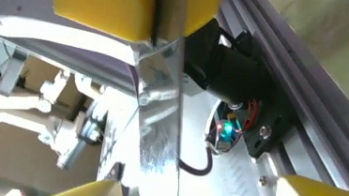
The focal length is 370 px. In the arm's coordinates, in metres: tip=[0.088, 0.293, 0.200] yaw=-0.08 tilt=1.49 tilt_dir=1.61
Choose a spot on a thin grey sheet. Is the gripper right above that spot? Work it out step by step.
Thin grey sheet: pixel (162, 136)
Where the gripper would land: (199, 195)
Gap right in the image: about 0.005 m (as if seen from straight overhead; perspective puts the point's pixel left of the landing spot)
Gap up in the image: about 0.008 m
Image right, in the arm's axes = (cos(yaw), sin(yaw)) = (cos(-0.08), sin(-0.08)) = (0.997, -0.080)
Image up, in the arm's axes = (-sin(yaw), cos(yaw)) = (0.080, 0.997)
Move = gap right * image right + gap up * image up = 0.005 * (0.997, -0.080) + 0.008 * (0.080, 0.997) = (0.006, 0.008) m
Target = tip + move = (0.088, 0.293) + (0.006, 0.008) = (0.094, 0.301) m
Distance to move = sqrt(0.006^2 + 0.008^2) = 0.010 m
Lined up (within 0.02 m)? 0.010 < 0.02, so yes
